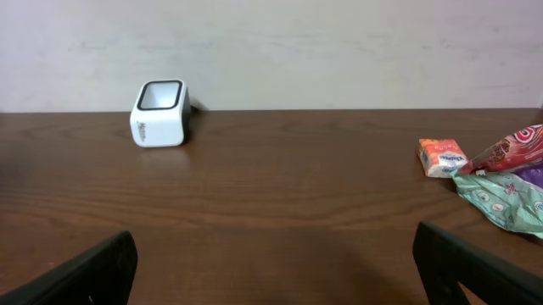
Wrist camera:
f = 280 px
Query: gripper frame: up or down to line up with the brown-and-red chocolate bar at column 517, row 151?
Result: down
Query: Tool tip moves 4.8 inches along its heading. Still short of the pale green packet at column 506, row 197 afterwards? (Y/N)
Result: Y
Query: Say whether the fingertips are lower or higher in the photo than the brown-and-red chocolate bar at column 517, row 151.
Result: lower
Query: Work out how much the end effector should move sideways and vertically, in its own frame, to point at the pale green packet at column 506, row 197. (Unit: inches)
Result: right 10.7, then down 4.3
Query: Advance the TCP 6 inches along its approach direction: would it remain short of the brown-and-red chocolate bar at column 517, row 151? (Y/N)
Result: Y
